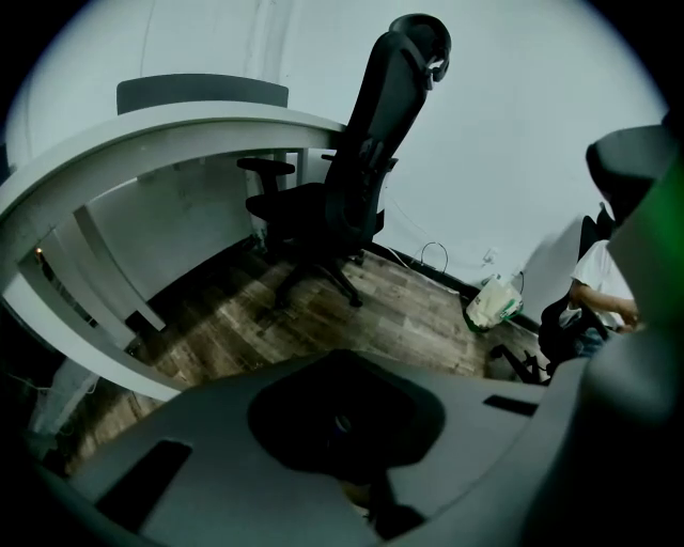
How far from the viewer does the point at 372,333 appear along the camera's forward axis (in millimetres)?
760

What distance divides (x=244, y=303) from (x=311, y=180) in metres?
0.909

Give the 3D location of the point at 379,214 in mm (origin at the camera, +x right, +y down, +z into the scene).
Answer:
(156, -245, 653)

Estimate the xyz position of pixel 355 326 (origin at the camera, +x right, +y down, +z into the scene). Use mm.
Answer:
(61, 272, 779)

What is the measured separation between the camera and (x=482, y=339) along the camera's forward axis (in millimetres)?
796

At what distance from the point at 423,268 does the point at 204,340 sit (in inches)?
54.52

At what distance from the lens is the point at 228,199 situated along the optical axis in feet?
2.546

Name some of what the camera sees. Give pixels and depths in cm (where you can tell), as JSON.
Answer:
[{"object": "wall", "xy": [534, 128]}, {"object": "chair", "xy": [352, 181], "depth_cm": 48.2}]

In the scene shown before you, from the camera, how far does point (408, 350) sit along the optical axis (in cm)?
71.3

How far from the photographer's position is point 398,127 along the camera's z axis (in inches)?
19.49

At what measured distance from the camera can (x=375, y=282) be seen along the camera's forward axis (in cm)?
103.1

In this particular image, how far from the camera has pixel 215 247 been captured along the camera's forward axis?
826 millimetres

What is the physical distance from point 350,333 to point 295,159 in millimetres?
1127

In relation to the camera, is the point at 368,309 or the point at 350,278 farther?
the point at 350,278

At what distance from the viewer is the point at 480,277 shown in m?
0.937

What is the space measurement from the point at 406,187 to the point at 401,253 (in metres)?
0.470

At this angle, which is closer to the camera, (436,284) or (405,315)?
(405,315)

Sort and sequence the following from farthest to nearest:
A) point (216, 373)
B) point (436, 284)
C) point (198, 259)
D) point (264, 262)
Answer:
point (436, 284) > point (264, 262) > point (198, 259) > point (216, 373)
